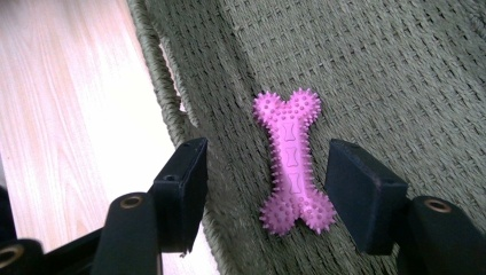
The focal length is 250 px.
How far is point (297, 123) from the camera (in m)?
0.201
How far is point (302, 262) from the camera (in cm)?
20.3
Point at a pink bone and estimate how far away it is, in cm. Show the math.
Position in the image: (290, 162)
Opposite edges: (291, 97), (297, 219)
Span in the image = √((297 - 291)² + (219 - 97)²) = 122 px
True span ≈ 9.7 cm
Distance = focal length · true span / span in the image = 250 · 9.7 / 122 = 19.9 cm
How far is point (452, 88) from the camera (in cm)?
21.4
